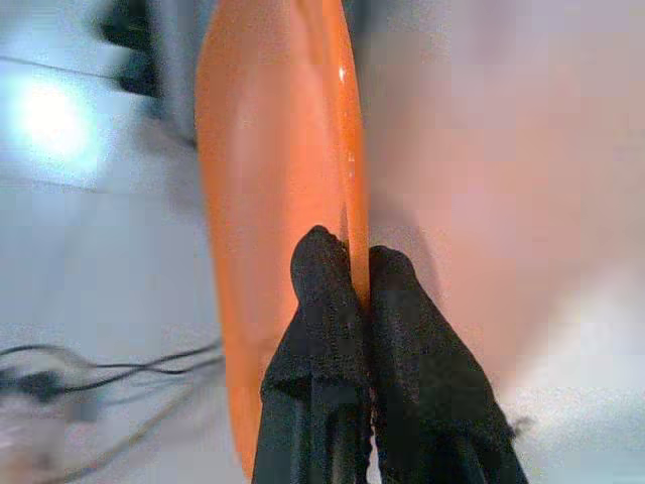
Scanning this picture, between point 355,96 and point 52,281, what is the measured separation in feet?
1.945

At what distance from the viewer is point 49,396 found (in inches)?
18.05

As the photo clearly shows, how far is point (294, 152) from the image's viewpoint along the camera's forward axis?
15.1cm

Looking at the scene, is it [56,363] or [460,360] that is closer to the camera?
[460,360]

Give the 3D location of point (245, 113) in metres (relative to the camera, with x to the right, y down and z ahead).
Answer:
(-0.034, -0.062, 0.182)

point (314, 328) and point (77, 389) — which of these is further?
point (77, 389)

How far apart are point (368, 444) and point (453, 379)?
0.016 meters

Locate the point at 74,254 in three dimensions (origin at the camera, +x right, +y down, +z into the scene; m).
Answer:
(-0.347, 0.007, 0.565)

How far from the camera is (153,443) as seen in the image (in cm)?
46.3

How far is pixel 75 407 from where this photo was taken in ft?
1.507

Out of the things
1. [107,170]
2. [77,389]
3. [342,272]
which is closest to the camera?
[342,272]

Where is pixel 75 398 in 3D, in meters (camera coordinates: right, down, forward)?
(-0.283, 0.172, 0.464)

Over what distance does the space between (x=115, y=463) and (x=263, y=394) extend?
487mm

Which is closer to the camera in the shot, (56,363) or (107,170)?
(56,363)

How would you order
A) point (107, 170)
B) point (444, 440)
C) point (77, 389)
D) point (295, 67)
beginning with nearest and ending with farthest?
1. point (444, 440)
2. point (295, 67)
3. point (77, 389)
4. point (107, 170)

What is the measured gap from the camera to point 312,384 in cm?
6.1

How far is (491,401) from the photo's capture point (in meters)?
0.061

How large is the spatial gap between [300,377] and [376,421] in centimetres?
1.5

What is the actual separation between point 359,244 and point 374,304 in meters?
0.012

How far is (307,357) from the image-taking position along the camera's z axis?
0.065 m

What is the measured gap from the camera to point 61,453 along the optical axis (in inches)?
17.20

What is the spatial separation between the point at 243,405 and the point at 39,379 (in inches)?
14.57

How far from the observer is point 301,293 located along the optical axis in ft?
0.253
